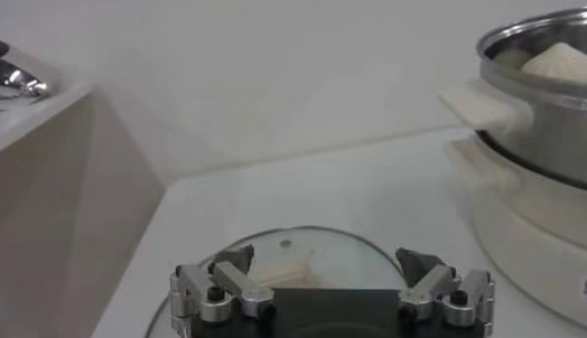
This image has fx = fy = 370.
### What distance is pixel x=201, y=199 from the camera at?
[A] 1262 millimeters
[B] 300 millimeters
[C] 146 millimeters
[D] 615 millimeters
[D] 615 millimeters

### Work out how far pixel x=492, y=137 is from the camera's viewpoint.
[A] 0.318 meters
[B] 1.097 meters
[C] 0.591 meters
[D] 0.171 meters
[A] 0.318 meters

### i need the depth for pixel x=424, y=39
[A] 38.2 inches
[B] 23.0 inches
[B] 23.0 inches

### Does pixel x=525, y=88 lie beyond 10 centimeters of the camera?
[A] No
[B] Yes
[B] Yes

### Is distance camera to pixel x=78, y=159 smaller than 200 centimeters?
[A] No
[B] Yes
[B] Yes

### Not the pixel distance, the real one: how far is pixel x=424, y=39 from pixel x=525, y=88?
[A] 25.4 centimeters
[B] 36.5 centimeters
[B] 36.5 centimeters

